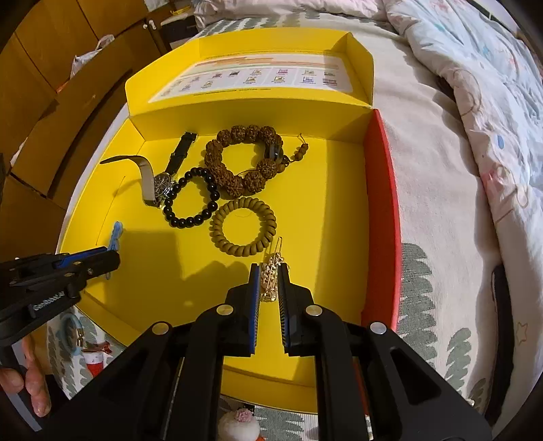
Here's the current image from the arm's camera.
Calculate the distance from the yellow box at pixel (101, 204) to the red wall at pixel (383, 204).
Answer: Approx. 321 mm.
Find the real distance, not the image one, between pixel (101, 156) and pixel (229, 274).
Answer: Approx. 233 mm.
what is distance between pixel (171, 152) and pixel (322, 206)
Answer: Approx. 207 mm.
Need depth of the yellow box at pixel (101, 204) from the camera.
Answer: Approx. 218 mm.
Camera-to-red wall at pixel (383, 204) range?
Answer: Approx. 144 mm.
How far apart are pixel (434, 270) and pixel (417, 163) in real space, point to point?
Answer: Approx. 125 mm.
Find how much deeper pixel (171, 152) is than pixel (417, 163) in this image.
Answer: Approx. 56 mm.
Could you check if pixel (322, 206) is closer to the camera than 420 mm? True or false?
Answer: True.
